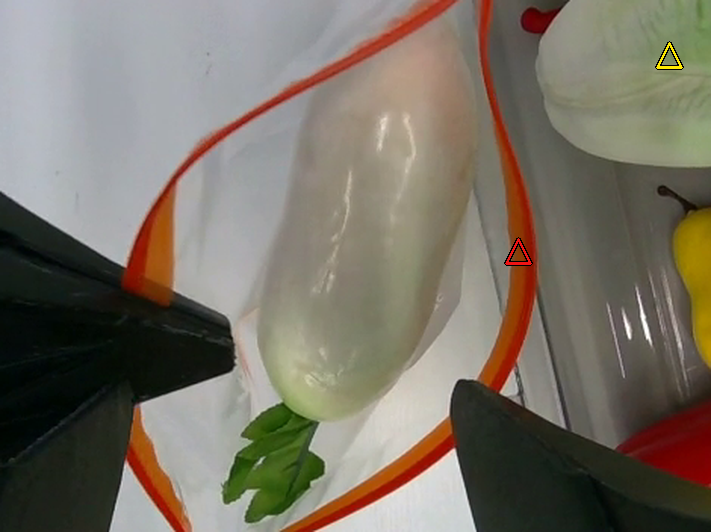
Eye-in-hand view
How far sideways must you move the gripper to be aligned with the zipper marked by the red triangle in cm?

Right by 12.5 centimeters

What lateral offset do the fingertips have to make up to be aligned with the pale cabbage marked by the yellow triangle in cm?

Right by 12.9 centimeters

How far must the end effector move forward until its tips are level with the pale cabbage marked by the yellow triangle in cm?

11.4 centimeters

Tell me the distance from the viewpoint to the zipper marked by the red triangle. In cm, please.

32.7 centimeters

